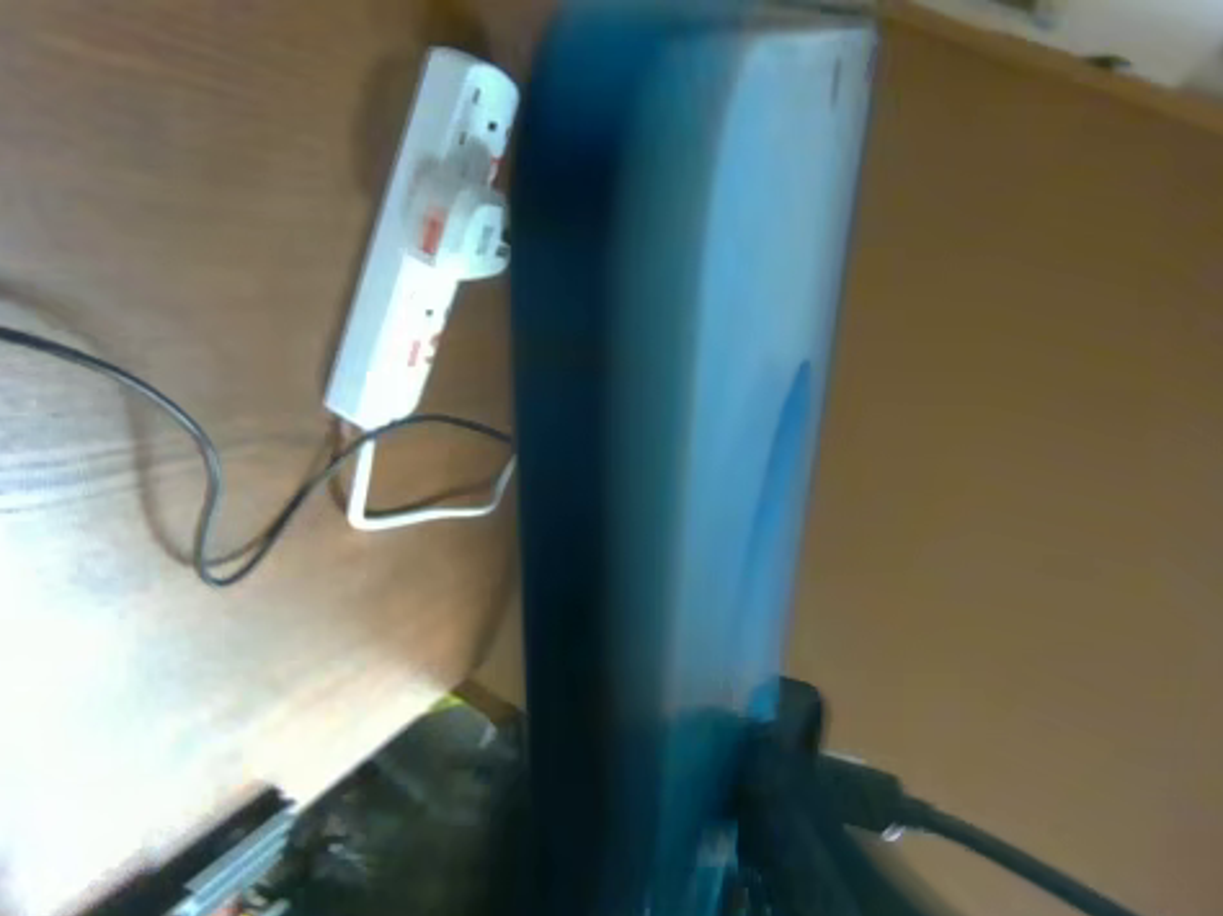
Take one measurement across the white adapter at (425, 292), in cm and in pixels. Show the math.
Real size ≈ 20.7 cm
Edges: (384, 424), (495, 67)
Apparent size = sqrt((495 - 384)^2 + (424 - 67)^2) = 374 px
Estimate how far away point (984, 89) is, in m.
0.68
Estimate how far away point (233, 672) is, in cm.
51.7
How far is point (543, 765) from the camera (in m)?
0.07
